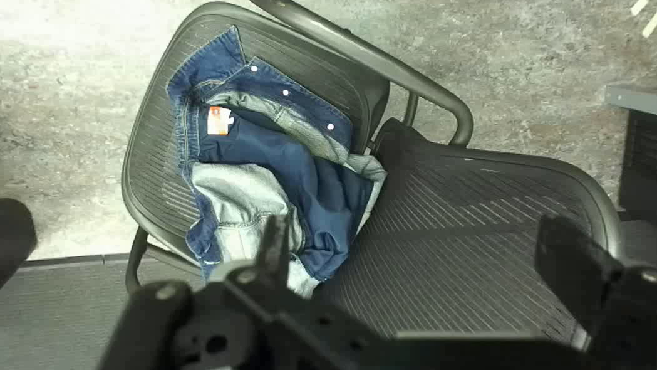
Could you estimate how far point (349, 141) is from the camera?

34.3 in

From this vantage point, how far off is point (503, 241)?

22.5 in

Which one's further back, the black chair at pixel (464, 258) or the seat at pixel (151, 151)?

The seat

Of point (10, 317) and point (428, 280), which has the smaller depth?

Point (428, 280)

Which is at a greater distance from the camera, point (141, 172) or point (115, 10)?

Point (115, 10)

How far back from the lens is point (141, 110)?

35.9 in

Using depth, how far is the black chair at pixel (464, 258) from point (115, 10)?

44.7 in

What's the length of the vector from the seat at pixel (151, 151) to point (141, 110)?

3.3 in

